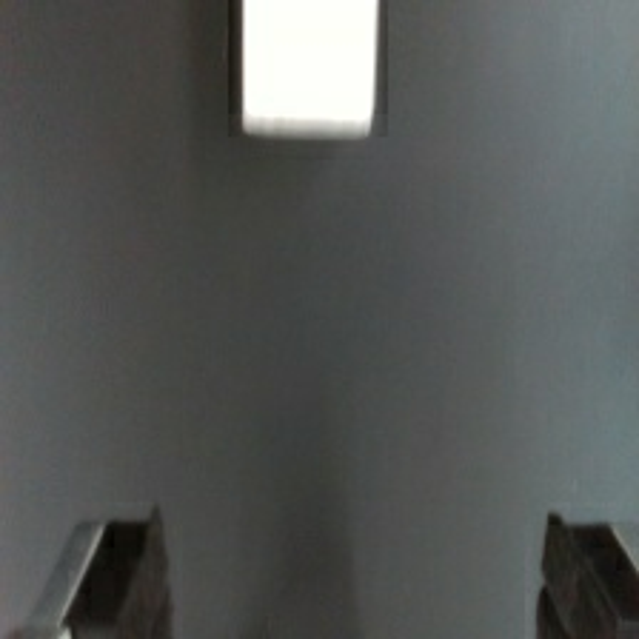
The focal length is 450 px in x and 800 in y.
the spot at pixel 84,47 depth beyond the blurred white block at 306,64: 2.7 centimeters
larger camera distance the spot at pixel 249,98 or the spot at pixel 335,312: the spot at pixel 335,312
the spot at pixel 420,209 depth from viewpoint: 14.0 centimeters
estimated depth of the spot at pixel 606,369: 14.7 centimeters
